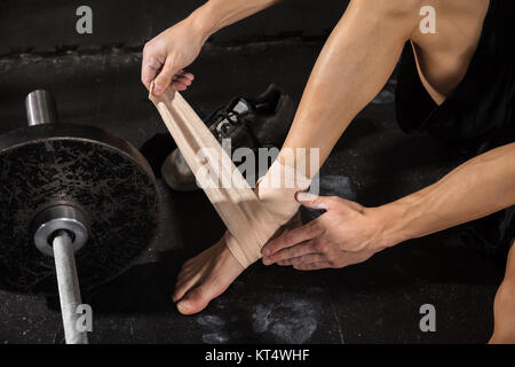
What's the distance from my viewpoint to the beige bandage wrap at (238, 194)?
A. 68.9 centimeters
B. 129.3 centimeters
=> B. 129.3 centimeters
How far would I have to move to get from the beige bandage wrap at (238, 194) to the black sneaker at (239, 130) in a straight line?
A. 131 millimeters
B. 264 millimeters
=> B. 264 millimeters
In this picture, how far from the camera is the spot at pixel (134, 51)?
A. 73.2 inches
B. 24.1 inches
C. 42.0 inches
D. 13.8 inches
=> A. 73.2 inches
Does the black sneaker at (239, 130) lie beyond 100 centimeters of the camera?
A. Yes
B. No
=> A. Yes
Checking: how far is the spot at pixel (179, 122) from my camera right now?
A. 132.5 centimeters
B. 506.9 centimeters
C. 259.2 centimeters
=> A. 132.5 centimeters
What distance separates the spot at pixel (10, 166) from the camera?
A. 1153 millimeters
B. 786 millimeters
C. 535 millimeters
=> A. 1153 millimeters
